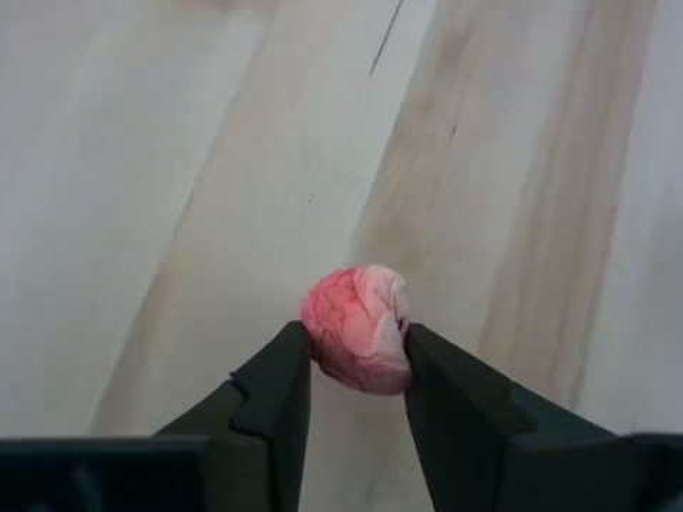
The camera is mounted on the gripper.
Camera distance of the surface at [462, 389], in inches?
2.9

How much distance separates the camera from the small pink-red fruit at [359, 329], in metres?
0.101

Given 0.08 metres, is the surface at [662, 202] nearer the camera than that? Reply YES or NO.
NO.

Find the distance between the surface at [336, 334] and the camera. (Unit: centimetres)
10.2

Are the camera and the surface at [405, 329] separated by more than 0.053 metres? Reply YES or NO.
YES.

